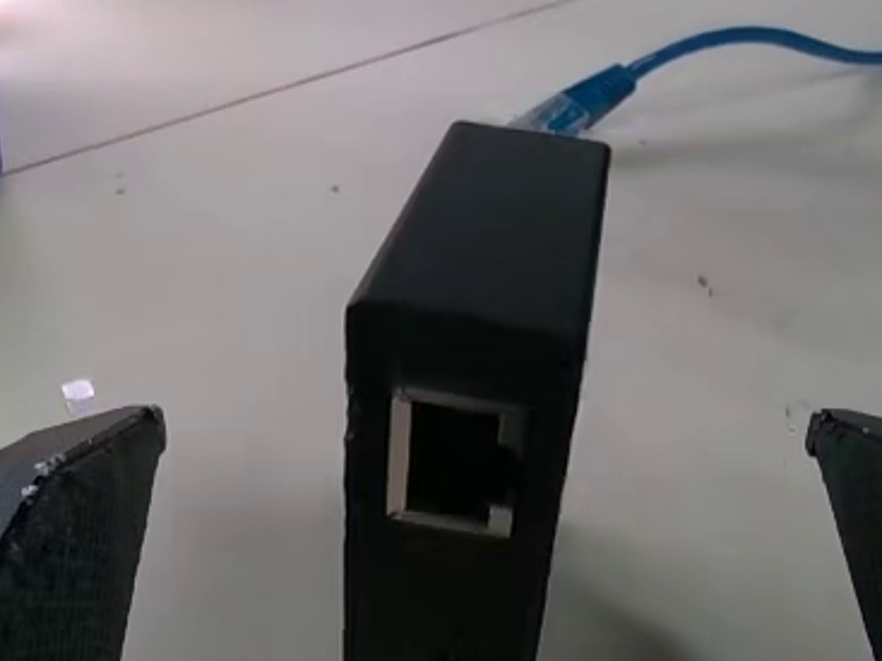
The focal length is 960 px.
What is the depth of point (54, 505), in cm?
7.4
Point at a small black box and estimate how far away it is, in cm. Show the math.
Pixel: (474, 306)
Endpoints: (350, 430), (566, 465)
Apparent size = √((566 - 350)² + (465 - 430)²) = 219 px
Real size ≈ 1.8 cm
Depth = focal length · real size / apparent size = 960 · 1.8 / 219 = 7.9 cm
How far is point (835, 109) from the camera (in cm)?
26.0
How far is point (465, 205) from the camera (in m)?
0.094
